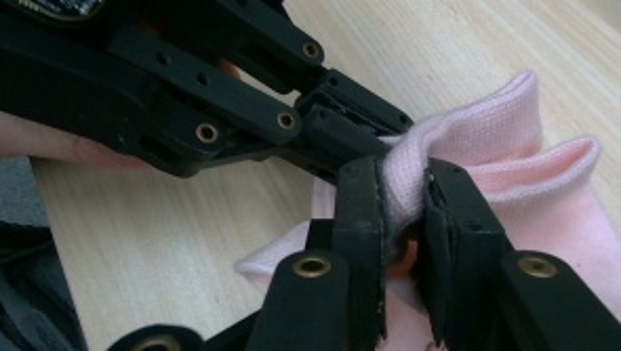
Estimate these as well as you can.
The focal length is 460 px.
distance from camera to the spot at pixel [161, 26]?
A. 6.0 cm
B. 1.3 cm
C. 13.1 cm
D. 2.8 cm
C
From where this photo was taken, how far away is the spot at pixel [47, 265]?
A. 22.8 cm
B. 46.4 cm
A
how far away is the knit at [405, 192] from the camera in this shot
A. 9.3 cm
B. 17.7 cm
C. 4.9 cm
A
